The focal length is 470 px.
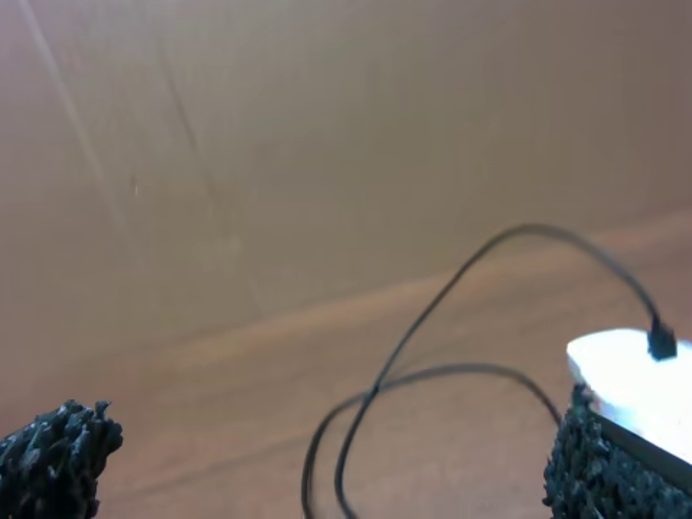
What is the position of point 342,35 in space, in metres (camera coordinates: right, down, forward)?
(-0.004, -0.262, 0.545)

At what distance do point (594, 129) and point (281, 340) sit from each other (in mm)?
467

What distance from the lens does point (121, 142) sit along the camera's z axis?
59.2cm

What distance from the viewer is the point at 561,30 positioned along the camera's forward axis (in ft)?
1.766

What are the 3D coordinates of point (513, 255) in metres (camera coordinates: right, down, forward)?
(0.220, -0.005, 0.620)

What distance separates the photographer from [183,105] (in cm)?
57.6

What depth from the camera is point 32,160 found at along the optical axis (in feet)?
1.975

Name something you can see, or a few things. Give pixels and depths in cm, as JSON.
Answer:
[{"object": "strip", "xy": [655, 378], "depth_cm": 28.8}]

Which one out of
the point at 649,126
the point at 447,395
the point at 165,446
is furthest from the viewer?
the point at 649,126

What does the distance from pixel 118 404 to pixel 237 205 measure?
289mm

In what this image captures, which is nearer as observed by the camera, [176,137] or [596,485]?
[596,485]

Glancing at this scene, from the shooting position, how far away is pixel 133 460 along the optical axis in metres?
0.454

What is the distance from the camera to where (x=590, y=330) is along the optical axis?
43.5 centimetres

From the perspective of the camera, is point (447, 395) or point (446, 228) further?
point (446, 228)

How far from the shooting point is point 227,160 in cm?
59.9

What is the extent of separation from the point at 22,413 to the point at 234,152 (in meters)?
0.459

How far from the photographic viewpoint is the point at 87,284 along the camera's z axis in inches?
26.14

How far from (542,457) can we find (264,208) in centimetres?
43.4
